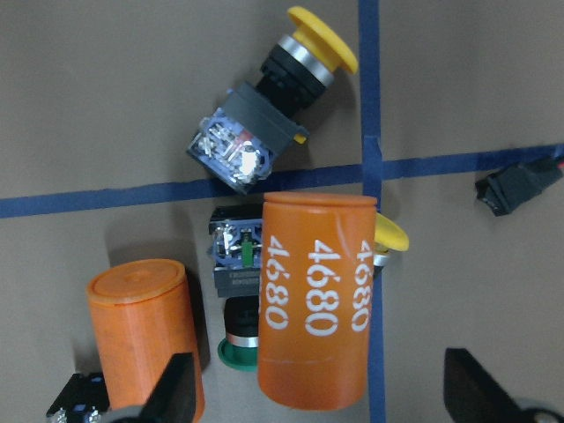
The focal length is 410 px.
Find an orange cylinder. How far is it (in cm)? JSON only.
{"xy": [316, 309], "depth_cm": 14.2}
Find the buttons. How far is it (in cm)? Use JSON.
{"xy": [252, 137], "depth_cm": 17.6}
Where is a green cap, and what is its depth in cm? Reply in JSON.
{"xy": [235, 355], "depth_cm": 20.3}
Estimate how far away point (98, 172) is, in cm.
20.5
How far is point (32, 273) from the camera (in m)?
0.218
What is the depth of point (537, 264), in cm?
23.5
